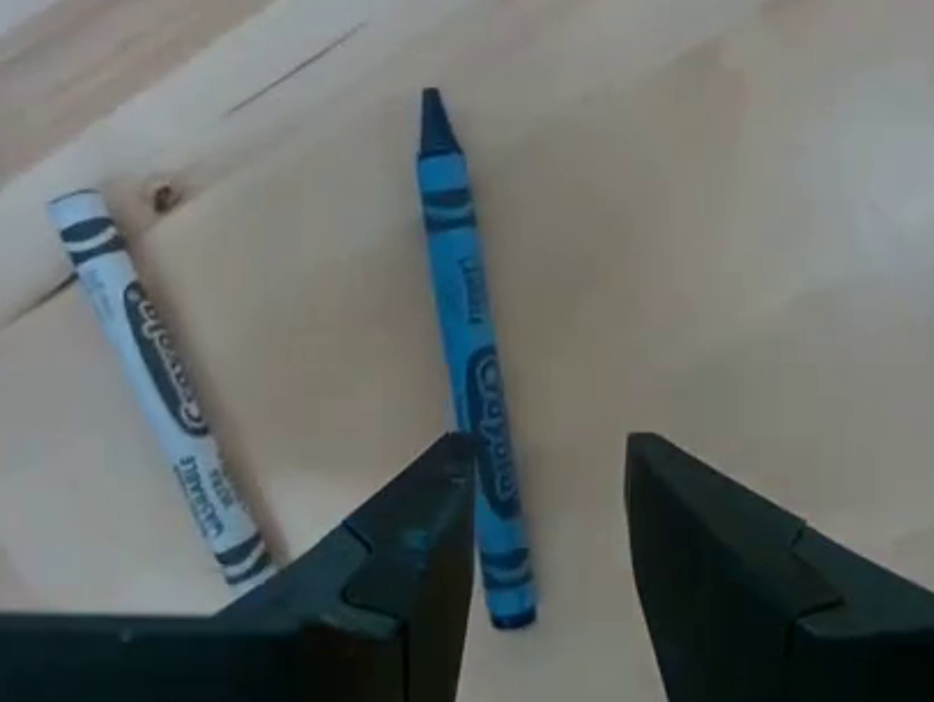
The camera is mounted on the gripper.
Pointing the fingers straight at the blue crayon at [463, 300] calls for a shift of 14 millimeters left and 21 millimeters up.
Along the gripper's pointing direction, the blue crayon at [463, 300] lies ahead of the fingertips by 17 millimeters.
